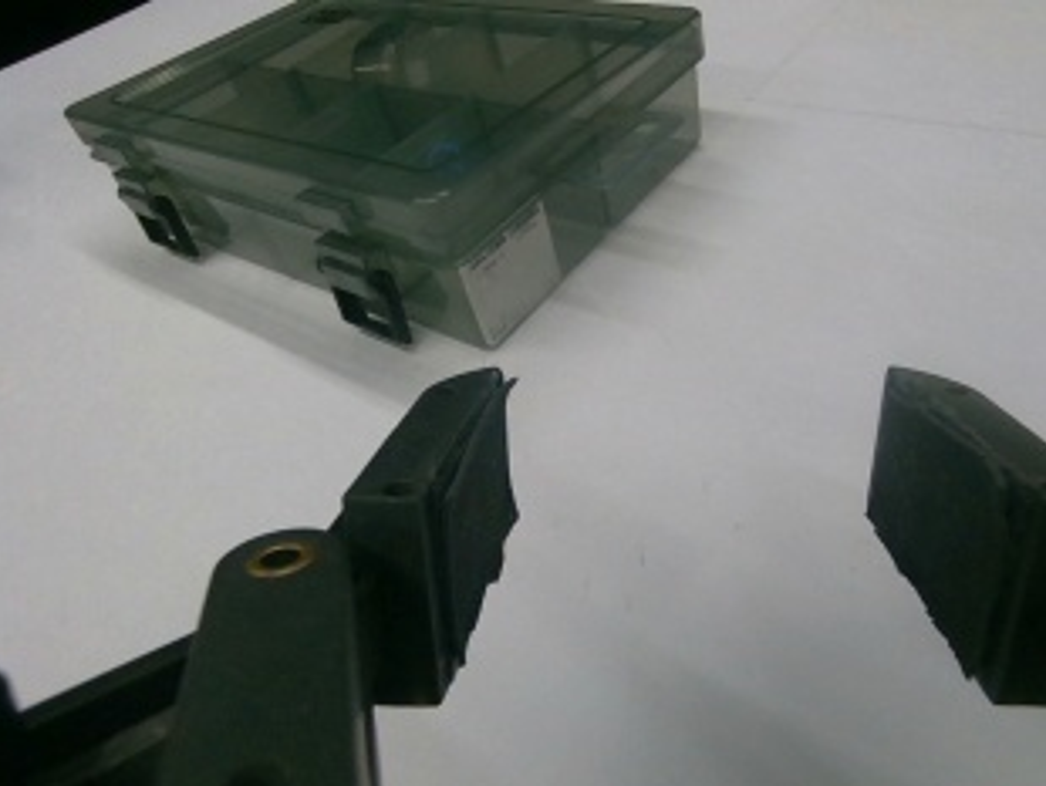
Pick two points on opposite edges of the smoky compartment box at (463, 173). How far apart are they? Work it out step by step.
Real span ~ 19.5 cm
Edge pixels: (116, 173), (666, 173)
Span in pixels = 666 - 116 = 550 px
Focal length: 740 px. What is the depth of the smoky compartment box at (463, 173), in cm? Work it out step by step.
Distance from the camera = focal length * real span / span in pixels = 740 * 19.5 / 550 = 26.2 cm
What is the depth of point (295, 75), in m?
0.277
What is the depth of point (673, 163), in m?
0.259
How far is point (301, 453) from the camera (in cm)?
19.7
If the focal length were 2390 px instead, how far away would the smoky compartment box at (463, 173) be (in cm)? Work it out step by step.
Distance from the camera = focal length * real span / span in pixels = 2390 * 19.5 / 550 = 84.7 cm
